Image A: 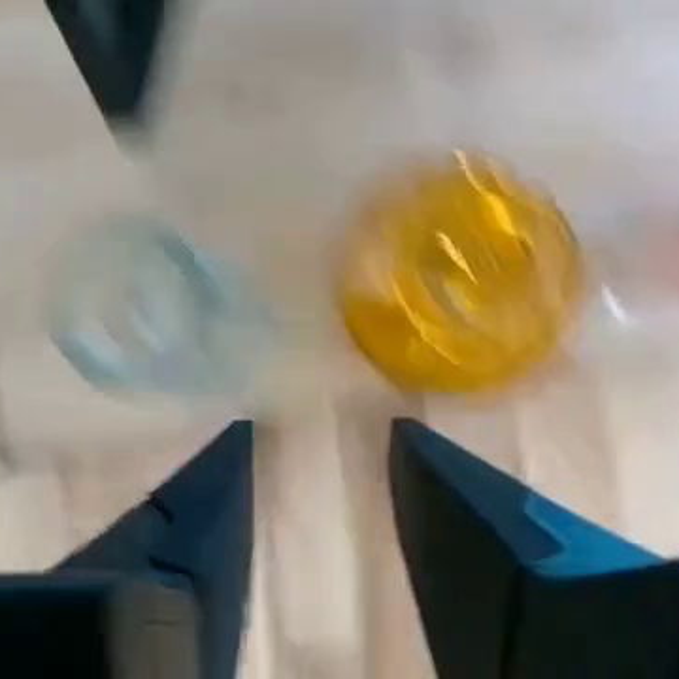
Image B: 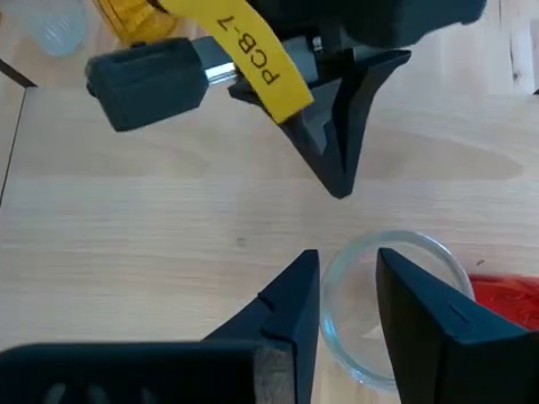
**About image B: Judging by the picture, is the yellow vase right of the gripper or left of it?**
left

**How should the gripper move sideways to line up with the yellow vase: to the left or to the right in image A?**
right

